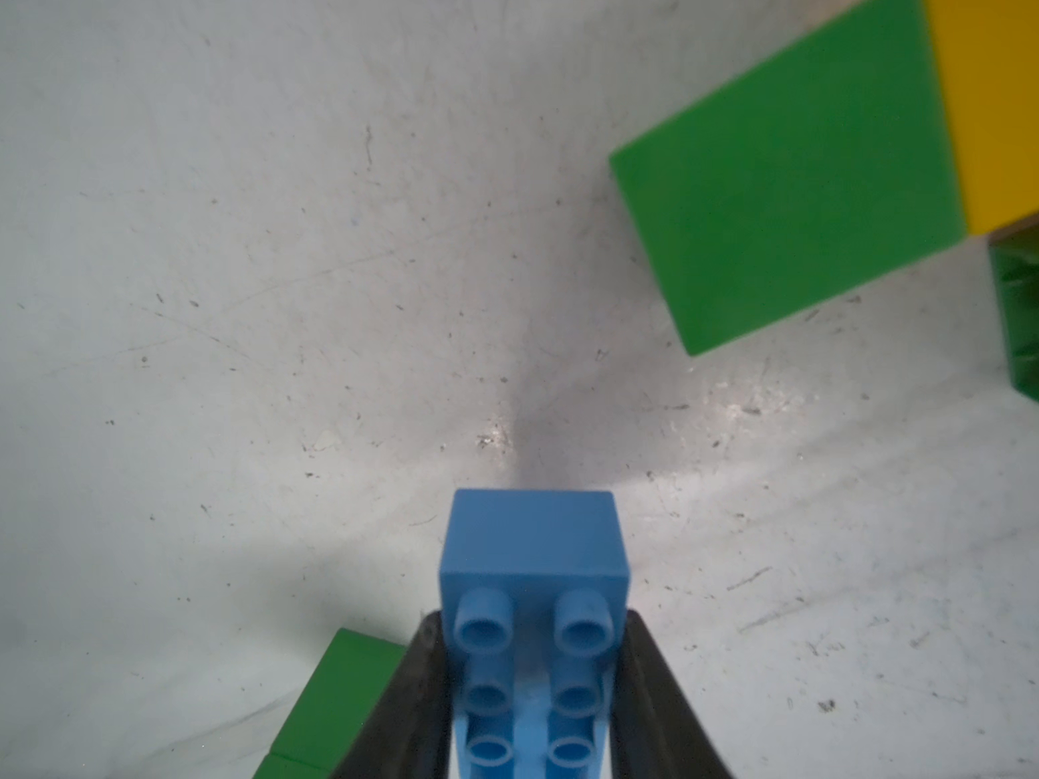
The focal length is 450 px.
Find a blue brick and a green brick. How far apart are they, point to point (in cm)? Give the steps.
Blue brick: at (535, 574), depth ≈ 7.6 cm
Green brick: at (789, 189), depth ≈ 6.2 cm
Gap in the image plane ≈ 6.5 cm
Depth gap = 7.6 − 6.2 = 1.4 cm
Straight-line distance = √(gap in the image plane² + depth gap²) = √(6.5² + 1.4²) = 6.6 cm
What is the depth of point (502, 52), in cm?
8.7
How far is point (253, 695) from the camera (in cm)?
18.7
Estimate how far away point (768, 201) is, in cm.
6.3
